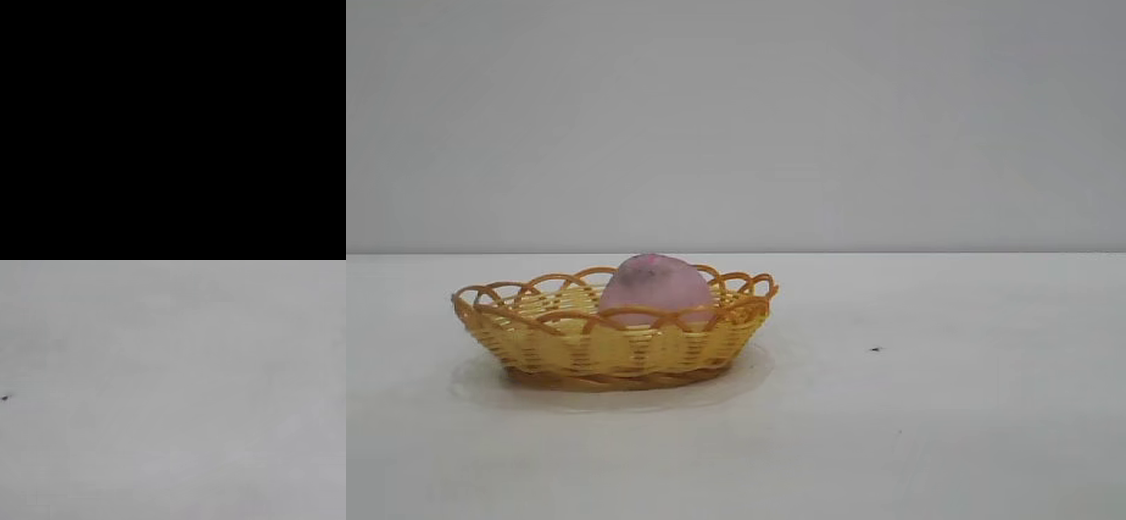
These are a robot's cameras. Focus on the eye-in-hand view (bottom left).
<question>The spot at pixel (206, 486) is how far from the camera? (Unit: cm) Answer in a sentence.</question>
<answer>Measured from the camera, the spot at pixel (206, 486) is 38.6cm away.</answer>
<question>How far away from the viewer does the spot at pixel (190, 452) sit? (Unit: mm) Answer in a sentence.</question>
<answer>The spot at pixel (190, 452) appears at a camera distance of 407mm.</answer>
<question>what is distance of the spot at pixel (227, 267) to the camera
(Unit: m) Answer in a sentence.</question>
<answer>From the lens, the spot at pixel (227, 267) is about 0.548m away.</answer>
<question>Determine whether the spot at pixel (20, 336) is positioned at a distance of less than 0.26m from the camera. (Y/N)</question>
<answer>N</answer>
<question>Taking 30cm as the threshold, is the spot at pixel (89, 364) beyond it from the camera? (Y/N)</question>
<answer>Y</answer>
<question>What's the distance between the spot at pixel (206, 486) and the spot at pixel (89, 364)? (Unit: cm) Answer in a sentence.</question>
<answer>Taking depth into account, the spot at pixel (206, 486) and the spot at pixel (89, 364) are 15.1cm apart.</answer>
